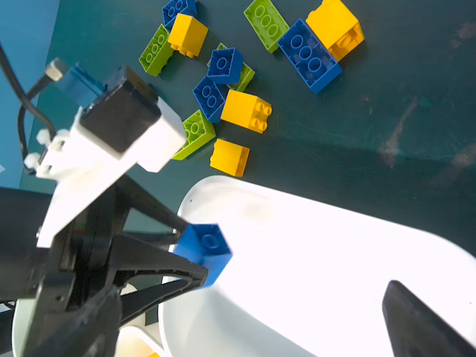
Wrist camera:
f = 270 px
If the column index for the small green brick seen at (155, 55) were accidentally copied from the blue studded plastic brick seen at (311, 59), would it be too small or too large, with columns numbered left to right?
Answer: too large
If columns are counted from the image's left edge, is the small green brick seen at (155, 55)'s column number minus the yellow brick seen at (332, 21)'s negative or positive?
Answer: negative
First claim: the blue studded plastic brick seen at (311, 59) is not nearer the camera than the small green brick seen at (155, 55). Second claim: the small green brick seen at (155, 55) is not nearer the camera than the blue studded plastic brick seen at (311, 59). Which is mistaken, the first claim or the second claim?
Answer: the first claim
Lowering the maximum range of a depth filter until one of the small green brick seen at (155, 55) or the yellow brick seen at (332, 21) is dropped, which goes first?
Answer: the small green brick
